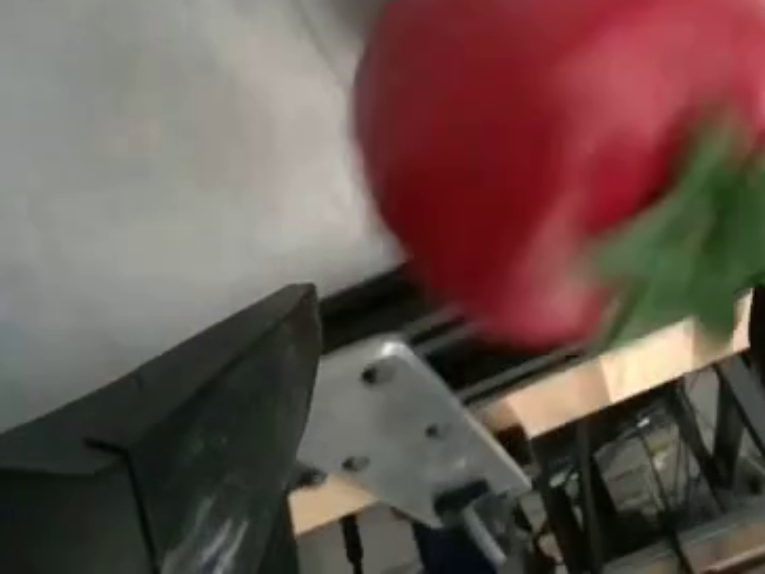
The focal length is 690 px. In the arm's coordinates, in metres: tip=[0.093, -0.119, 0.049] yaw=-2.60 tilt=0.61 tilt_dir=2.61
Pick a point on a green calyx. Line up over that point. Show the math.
Green calyx: pixel (713, 232)
Where the gripper would land: (433, 81)
Offset right in the picture ≈ 0.027 m
Offset up in the picture ≈ 0.013 m, after correcting for the viewing angle (in raw pixels, the point is below the landing spot)
Picture right, in the arm's axes = (cos(yaw), sin(yaw)) = (cos(-2.60), sin(-2.60)) = (-0.857, -0.516)
Picture up, in the arm's axes = (-sin(yaw), cos(yaw)) = (0.516, -0.857)
Move = offset right × picture right + offset up × picture up = 0.027 × (-0.857, -0.516) + 0.013 × (0.516, -0.857) = (-0.016, -0.025) m
Target = tip + move = (0.093, -0.119) + (-0.016, -0.025) = (0.077, -0.144) m
Length of the move = √((-0.016)² + (-0.025)²) = 0.030 m
Lined up before moving (within 0.02 m)? 0.030 ≥ 0.02, so no
